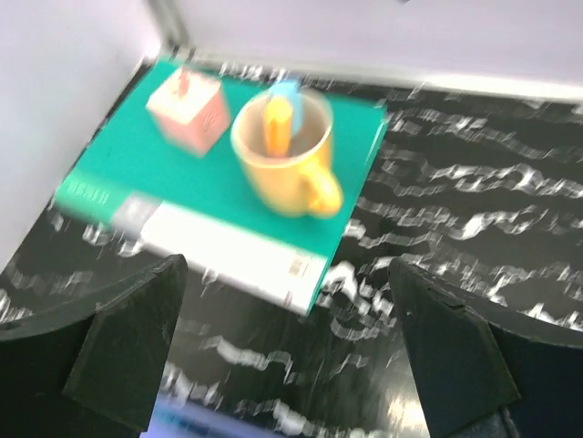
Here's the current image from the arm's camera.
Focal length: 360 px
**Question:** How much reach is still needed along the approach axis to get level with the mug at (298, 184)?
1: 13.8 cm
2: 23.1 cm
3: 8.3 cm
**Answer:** 1

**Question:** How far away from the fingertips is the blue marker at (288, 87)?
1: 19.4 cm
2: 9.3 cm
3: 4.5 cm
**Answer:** 1

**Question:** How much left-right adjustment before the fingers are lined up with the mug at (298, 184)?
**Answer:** right: 0.6 cm

